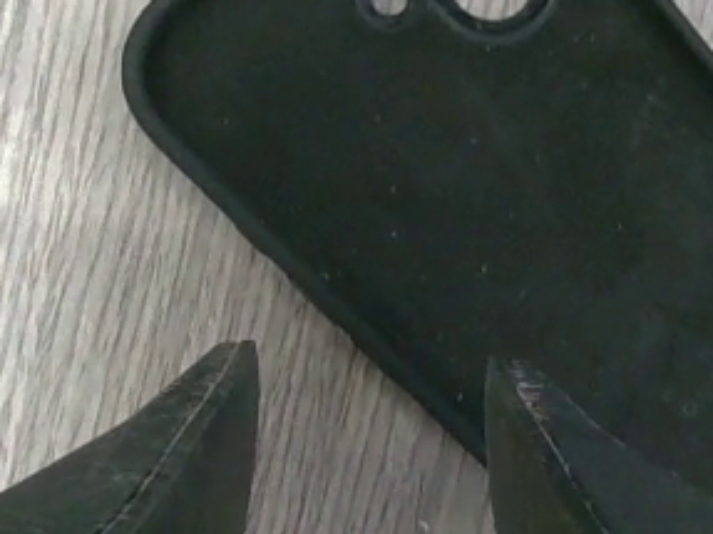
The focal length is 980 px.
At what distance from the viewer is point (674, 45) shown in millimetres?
167

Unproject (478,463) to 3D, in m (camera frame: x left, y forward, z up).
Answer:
(-0.022, 0.173, -0.035)

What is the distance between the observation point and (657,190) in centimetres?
16.9

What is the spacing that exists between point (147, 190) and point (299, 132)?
26 millimetres

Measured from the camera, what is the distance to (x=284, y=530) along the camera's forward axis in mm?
167

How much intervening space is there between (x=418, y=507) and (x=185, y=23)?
9.1 cm

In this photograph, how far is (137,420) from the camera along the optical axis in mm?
111

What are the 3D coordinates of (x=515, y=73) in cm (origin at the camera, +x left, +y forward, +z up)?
(-2.7, 16.2, 3.2)

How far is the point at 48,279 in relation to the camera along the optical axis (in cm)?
15.5

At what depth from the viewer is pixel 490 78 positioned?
16.2cm

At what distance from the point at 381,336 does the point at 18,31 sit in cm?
7.4

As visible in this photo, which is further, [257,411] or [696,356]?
[696,356]

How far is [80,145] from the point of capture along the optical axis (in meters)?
0.153

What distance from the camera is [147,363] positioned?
15.9cm

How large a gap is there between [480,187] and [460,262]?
13 millimetres

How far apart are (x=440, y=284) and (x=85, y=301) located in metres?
0.058

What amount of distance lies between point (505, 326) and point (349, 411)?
3.0 centimetres

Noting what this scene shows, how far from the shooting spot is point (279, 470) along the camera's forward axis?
6.53 inches

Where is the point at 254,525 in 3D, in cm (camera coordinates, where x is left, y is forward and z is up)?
(1.7, 16.6, -4.4)

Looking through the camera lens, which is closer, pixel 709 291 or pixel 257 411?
pixel 257 411
